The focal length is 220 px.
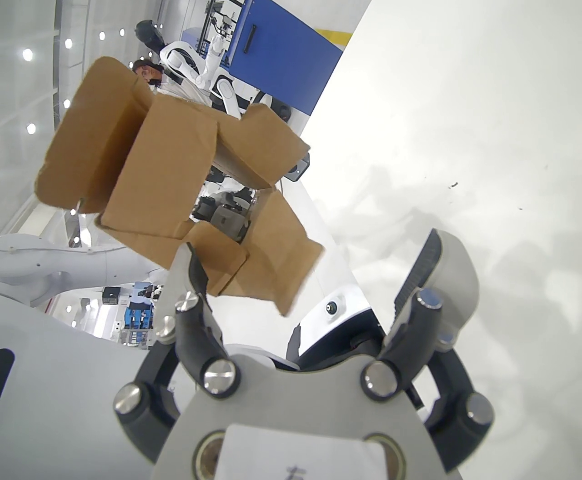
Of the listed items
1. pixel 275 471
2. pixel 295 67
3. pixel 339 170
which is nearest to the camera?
pixel 275 471

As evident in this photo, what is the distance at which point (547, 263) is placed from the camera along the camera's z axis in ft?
0.64

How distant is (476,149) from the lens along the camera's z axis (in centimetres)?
26.3

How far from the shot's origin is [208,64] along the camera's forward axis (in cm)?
174.1

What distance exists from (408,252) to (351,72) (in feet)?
1.45

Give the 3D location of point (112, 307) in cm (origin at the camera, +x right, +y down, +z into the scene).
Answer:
(-402.2, 161.8, 438.6)

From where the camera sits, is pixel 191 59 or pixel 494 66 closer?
pixel 494 66

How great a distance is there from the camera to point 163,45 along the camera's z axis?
1753mm

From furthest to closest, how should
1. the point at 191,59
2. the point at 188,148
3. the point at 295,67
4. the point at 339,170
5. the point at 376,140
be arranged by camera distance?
1. the point at 191,59
2. the point at 295,67
3. the point at 339,170
4. the point at 376,140
5. the point at 188,148

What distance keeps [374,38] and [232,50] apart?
1208 millimetres

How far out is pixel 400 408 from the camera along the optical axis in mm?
51

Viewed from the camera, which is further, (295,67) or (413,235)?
(295,67)

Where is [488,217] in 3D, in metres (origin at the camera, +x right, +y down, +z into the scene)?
(0.209, -0.017, 0.243)

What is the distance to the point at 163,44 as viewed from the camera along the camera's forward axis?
1749 millimetres

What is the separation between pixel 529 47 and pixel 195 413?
426 mm

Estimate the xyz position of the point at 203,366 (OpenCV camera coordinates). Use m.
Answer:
(-0.028, 0.040, 0.062)

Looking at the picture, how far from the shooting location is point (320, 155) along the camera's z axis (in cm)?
53.9

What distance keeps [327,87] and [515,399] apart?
67.5 cm

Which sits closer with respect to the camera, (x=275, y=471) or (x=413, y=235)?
(x=275, y=471)

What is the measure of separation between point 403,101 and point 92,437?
67.5 cm

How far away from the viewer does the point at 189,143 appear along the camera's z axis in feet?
0.42

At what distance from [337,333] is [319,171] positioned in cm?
57.2

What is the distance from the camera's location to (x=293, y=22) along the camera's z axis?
1.11 metres
